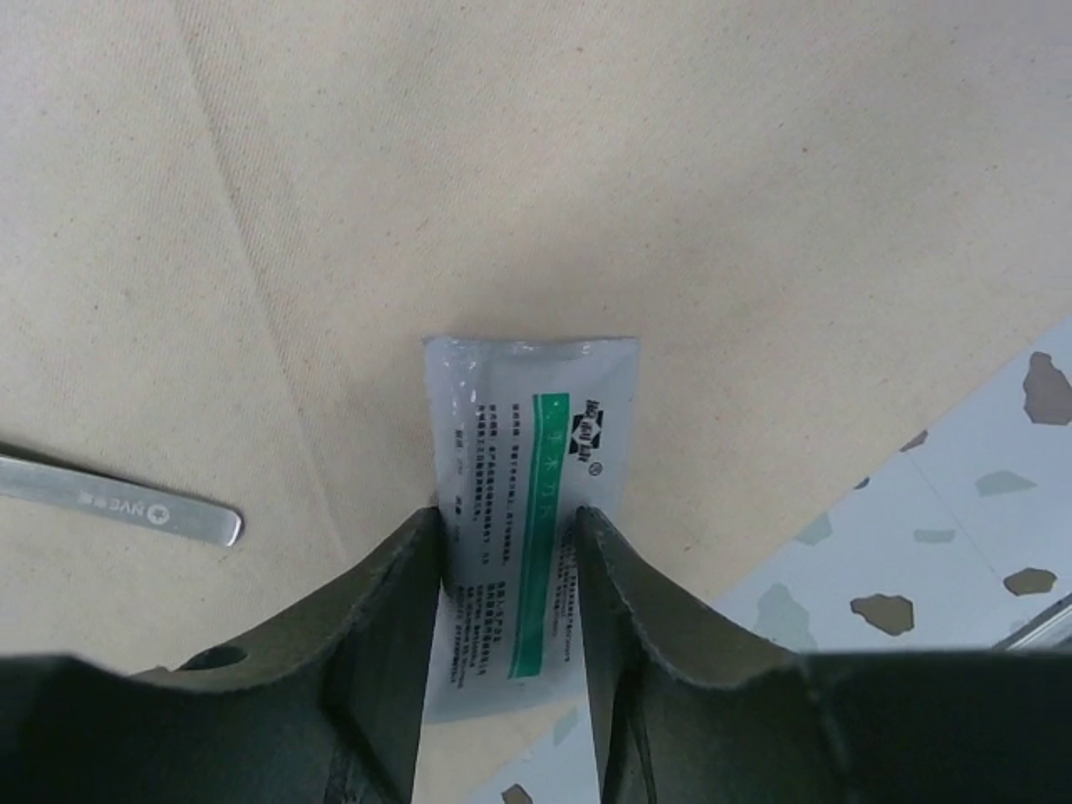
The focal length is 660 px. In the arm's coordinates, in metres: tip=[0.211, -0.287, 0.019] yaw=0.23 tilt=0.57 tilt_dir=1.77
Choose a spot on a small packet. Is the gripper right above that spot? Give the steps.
Small packet: at (530, 417)
Where the gripper would land: (510, 515)
Error right in the image: about 0.005 m
Error up in the image: about 0.025 m
Image right, in the arm's axes = (cos(yaw), sin(yaw)) = (cos(0.23), sin(0.23)) = (0.974, 0.228)
Image up, in the arm's axes = (-sin(yaw), cos(yaw)) = (-0.228, 0.974)
Move = error right * image right + error up * image up = 0.005 * (0.974, 0.228) + 0.025 * (-0.228, 0.974) = (-0.001, 0.025) m
Goal = tip + move = (0.211, -0.287) + (-0.001, 0.025) = (0.210, -0.262) m
Length of the move = sqrt((-0.001)^2 + 0.025^2) = 0.025 m
Lined up (within 0.02 m)? 0.025 >= 0.02, so no
